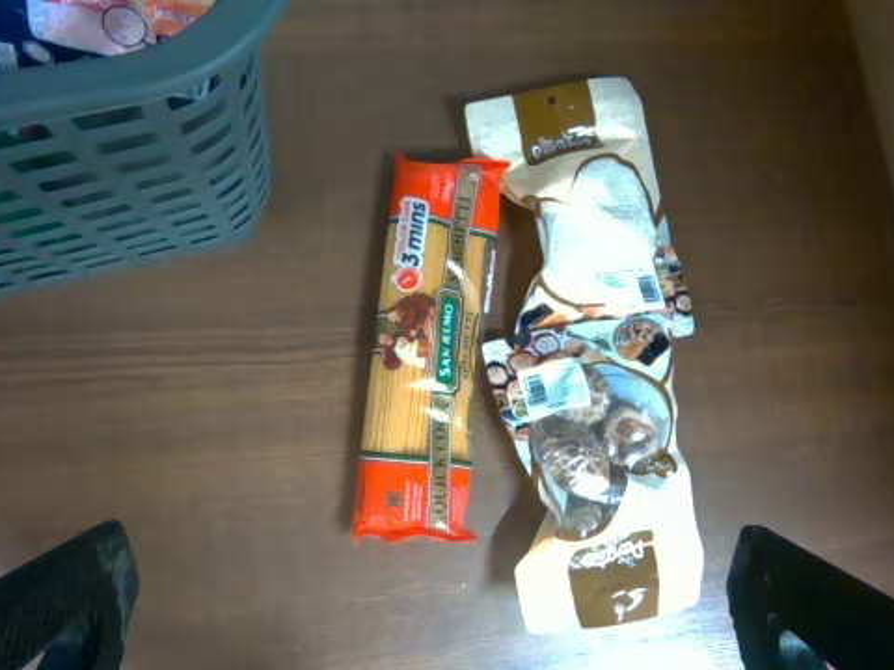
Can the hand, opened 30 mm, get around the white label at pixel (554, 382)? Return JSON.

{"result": false}

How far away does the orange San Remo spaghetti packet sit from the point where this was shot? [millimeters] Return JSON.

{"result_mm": 464}

